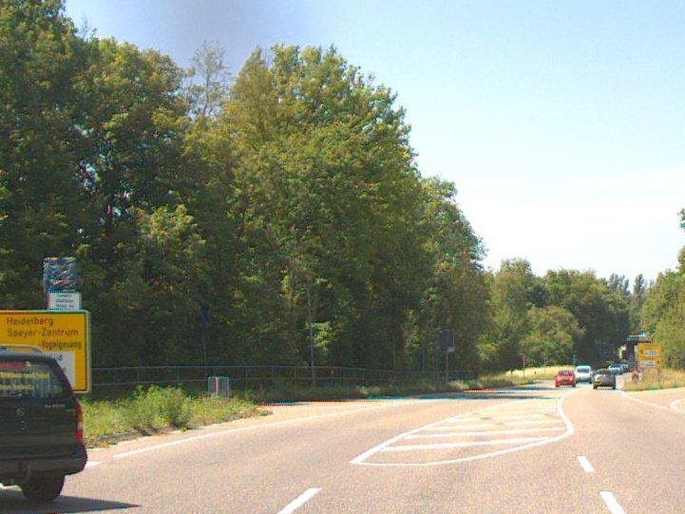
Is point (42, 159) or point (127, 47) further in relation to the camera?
point (127, 47)

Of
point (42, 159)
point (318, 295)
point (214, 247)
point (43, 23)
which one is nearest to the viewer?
point (43, 23)

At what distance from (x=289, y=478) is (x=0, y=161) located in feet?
106

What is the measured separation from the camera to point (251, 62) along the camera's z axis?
74.1 metres

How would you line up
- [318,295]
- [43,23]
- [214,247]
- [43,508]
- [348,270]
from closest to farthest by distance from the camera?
[43,508]
[43,23]
[214,247]
[348,270]
[318,295]

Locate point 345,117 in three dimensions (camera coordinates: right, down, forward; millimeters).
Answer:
(158, -6348, 74024)

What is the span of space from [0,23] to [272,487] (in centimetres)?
3478

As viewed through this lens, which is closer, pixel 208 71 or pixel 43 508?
pixel 43 508

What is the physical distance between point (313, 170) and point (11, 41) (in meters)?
22.8

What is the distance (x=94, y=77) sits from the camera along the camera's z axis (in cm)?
5401

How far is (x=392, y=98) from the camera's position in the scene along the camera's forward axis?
245 feet

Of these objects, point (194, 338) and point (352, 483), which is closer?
point (352, 483)

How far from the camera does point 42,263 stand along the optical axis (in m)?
49.8

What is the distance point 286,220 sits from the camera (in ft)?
241

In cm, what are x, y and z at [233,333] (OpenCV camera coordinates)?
(-450, 307, 6442)

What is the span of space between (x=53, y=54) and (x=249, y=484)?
34.3 meters

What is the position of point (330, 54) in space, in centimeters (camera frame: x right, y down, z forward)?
(-54, -921, 7438)

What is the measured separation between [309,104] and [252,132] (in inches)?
119

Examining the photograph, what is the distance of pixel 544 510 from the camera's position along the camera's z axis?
47.5 feet

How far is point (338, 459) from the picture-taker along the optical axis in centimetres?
2159

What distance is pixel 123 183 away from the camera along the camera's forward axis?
2364 inches

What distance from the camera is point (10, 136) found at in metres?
51.0

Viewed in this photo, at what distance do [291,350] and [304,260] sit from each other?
4.76 m
